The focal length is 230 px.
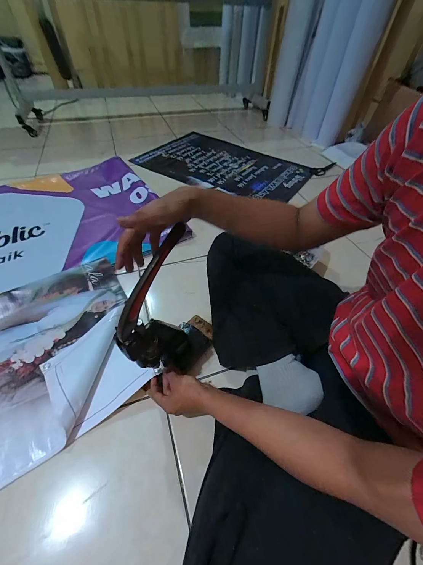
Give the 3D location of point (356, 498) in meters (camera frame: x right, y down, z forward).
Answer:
(0.164, 0.244, 0.266)

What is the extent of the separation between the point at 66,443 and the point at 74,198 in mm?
990

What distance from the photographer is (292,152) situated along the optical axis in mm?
1562

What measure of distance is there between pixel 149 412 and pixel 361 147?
1706 millimetres

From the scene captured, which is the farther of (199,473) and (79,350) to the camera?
(79,350)

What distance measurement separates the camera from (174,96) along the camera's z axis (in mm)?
1727

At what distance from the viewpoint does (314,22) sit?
1283mm

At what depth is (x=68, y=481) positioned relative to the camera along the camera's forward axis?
0.435 metres

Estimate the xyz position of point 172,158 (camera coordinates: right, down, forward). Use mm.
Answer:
(-222, -699, 1322)

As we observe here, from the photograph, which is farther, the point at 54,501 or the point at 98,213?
the point at 98,213

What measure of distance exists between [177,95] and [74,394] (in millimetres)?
1959

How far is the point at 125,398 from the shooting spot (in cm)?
50.4

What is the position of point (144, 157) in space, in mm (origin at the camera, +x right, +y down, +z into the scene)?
(-377, -701, 1323)

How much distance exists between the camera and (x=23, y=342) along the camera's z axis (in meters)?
0.607

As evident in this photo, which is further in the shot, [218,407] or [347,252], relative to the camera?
[347,252]

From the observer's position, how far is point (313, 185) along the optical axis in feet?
3.989

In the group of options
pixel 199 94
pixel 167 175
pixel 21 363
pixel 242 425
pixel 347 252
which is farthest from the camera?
pixel 199 94

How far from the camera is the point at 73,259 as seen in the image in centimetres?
81.7

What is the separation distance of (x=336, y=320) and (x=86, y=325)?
24.26 inches

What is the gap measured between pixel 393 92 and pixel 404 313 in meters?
1.716

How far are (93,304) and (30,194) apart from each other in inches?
31.33

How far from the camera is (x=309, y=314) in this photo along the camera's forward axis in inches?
19.89

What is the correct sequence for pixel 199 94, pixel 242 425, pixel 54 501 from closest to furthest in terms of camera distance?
pixel 242 425
pixel 54 501
pixel 199 94
